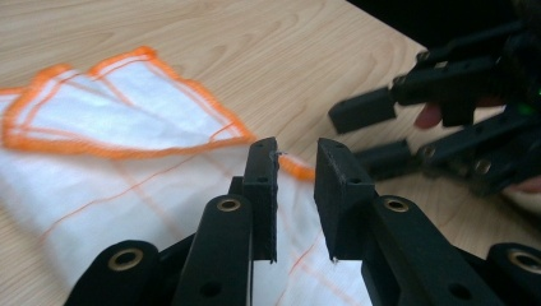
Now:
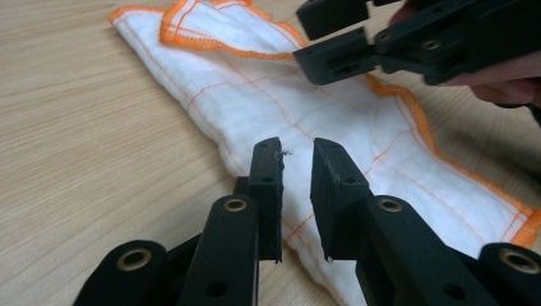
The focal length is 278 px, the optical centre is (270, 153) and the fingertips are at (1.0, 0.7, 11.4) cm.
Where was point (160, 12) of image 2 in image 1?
[9, 94]
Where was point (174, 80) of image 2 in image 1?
[20, 208]
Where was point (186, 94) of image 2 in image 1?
[34, 231]
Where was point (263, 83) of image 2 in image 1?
[153, 184]
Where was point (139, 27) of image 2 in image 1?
out of view
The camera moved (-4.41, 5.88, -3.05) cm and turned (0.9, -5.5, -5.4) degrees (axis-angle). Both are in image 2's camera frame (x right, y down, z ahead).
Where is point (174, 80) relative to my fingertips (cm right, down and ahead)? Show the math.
Match in image 1: (20, 208)
Lens distortion: small
With the camera's turn undone = (20, 208) rotated by (-0.9, 5.5, 5.4) degrees = (60, 187)
Disparity in x = 60 − 174 = -114 px
Pixels from centre = 60 − 270 = -210 px
Depth = (focal length × move right − pixels from centre × move ahead) ÷ disparity = (278 × (-4.41) − (-210) × (-3.05)) ÷ (-114) = (-1225.98 − 640.5) ÷ (-114) = -1866.48 ÷ (-114) = 16.4 cm
Right of the camera = (x − centre x) × depth ÷ focal length = (174 − 270) × 16.4 ÷ 278 = -5.7 cm
Down from the camera = (y − centre y) × depth ÷ focal length = (80 − 153) × 16.4 ÷ 278 = -4.3 cm
From the fingertips = (right, down, depth) − fingertips = (-5.7, -4.3, 16.4) − (1.0, 0.7, 11.4) = (-6.7, -5.0, 5.0) cm
Would the fingertips close on that exact spot? no
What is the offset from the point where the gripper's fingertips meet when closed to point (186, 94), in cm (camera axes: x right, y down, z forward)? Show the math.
Match in image 1: (34, 231)
Lens distortion: small
With the camera's turn undone = (34, 231) rotated by (-0.9, 5.5, 5.4) degrees = (70, 210)
Disparity in x = 70 − 186 = -116 px
Pixels from centre = 70 − 270 = -200 px
Depth = (focal length × move right − pixels from centre × move ahead) ÷ disparity = (278 × (-4.41) − (-200) × (-3.05)) ÷ (-116) = (-1225.98 − 610) ÷ (-116) = -1835.98 ÷ (-116) = 15.8 cm
Right of the camera = (x − centre x) × depth ÷ focal length = (186 − 270) × 15.8 ÷ 278 = -4.8 cm
Down from the camera = (y − centre y) × depth ÷ focal length = (94 − 153) × 15.8 ÷ 278 = -3.4 cm
From the fingertips = (right, down, depth) − fingertips = (-4.8, -3.4, 15.8) − (1.0, 0.7, 11.4) = (-5.8, -4.1, 4.4) cm
Would the fingertips close on that exact spot? no
